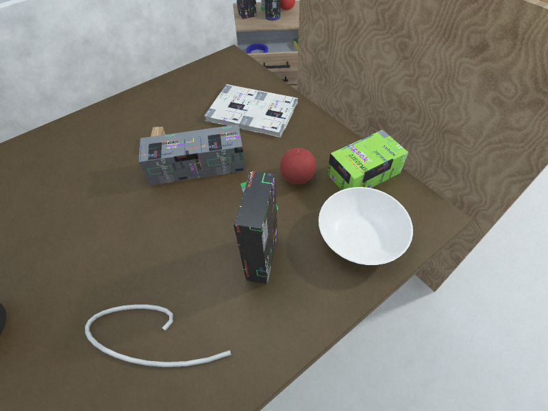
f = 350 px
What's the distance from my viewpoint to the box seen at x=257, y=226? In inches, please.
Approximately 17.4 inches.
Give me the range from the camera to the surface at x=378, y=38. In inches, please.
Approximately 36.4 inches.
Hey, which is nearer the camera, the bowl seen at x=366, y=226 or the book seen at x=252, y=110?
The bowl.
